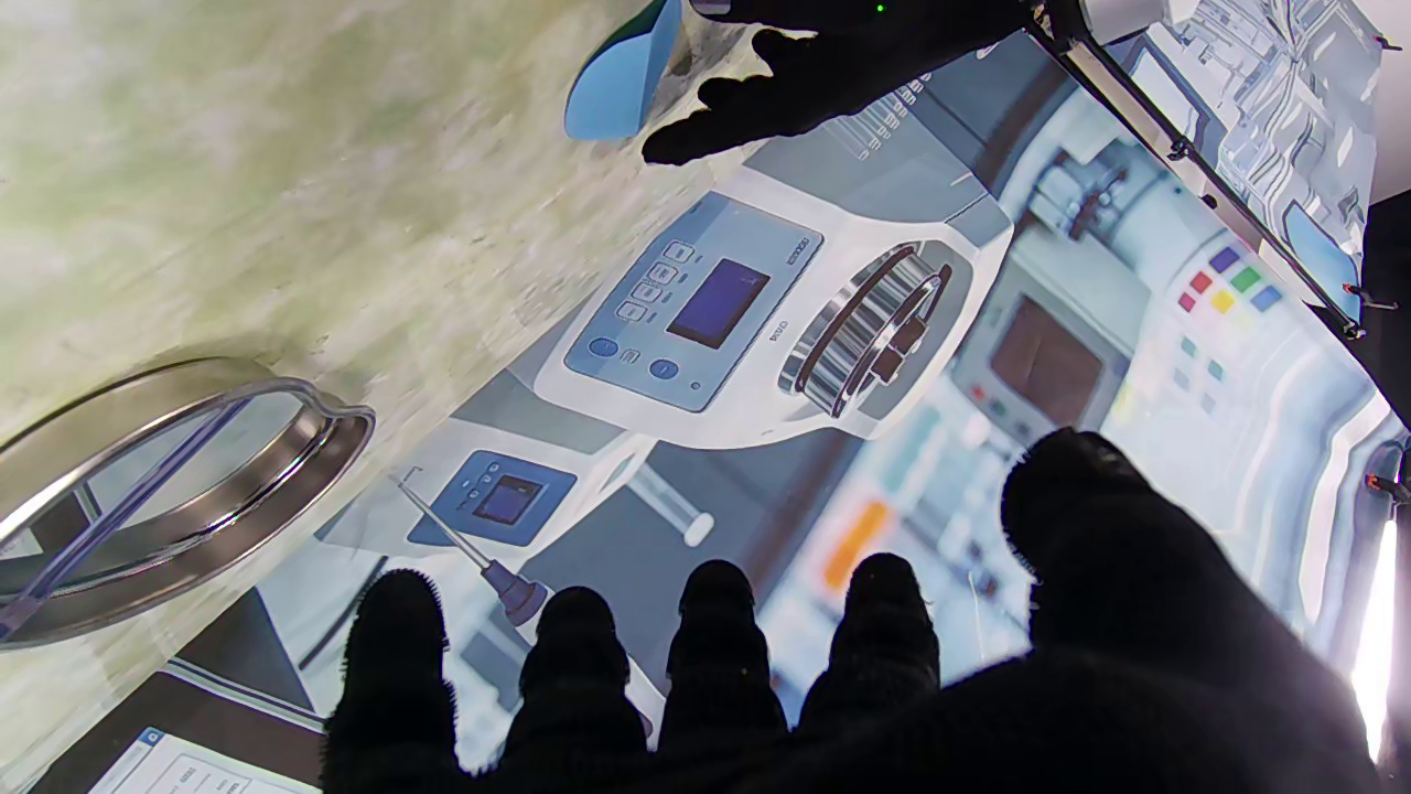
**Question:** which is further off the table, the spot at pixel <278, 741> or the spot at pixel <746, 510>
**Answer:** the spot at pixel <746, 510>

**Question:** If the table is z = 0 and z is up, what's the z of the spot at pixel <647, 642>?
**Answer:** 28 centimetres

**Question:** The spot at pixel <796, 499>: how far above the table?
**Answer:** 31 centimetres

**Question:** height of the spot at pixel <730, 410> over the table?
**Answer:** 19 centimetres

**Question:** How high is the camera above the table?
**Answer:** 11 centimetres

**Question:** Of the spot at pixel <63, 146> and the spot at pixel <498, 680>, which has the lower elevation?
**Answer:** the spot at pixel <63, 146>

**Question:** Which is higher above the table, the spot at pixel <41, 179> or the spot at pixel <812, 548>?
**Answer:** the spot at pixel <812, 548>

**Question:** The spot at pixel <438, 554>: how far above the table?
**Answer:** 8 centimetres

